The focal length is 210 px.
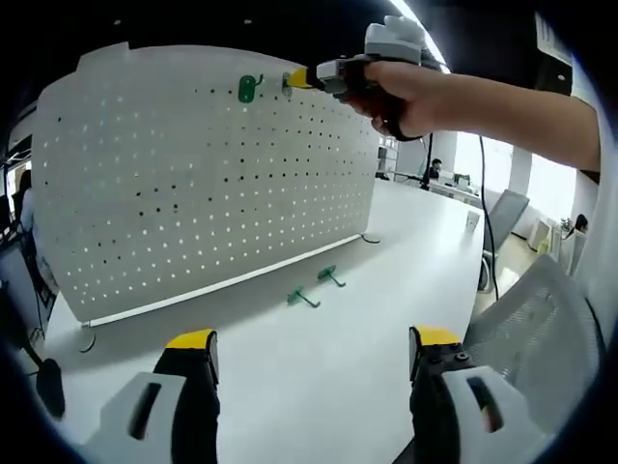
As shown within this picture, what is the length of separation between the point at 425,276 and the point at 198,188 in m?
0.462

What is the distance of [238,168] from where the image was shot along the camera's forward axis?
0.901 ft

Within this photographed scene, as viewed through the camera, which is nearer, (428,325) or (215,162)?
(215,162)

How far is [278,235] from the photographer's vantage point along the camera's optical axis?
1.224 feet

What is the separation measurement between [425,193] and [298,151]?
1.570 meters

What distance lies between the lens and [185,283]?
0.897 feet

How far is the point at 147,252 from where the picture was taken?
21.7cm

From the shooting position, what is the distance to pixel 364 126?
1.384 ft

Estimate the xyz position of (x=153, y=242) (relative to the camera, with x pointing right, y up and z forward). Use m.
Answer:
(-0.217, -0.008, 0.219)

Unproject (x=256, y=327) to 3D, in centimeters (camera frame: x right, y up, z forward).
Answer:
(-7.6, -12.6, 25.7)

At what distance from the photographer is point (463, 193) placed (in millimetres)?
2634

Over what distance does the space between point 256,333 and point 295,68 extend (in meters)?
0.416

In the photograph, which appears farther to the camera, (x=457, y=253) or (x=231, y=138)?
(x=457, y=253)

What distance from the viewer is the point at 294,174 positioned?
347 millimetres

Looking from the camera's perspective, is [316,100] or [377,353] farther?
[316,100]

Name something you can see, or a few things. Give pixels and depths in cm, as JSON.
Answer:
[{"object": "white bench", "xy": [407, 289], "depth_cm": 35.5}, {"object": "upright white pegboard", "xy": [193, 184], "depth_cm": 23.7}]

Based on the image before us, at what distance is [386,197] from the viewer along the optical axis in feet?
3.689

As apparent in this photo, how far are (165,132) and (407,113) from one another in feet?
0.938
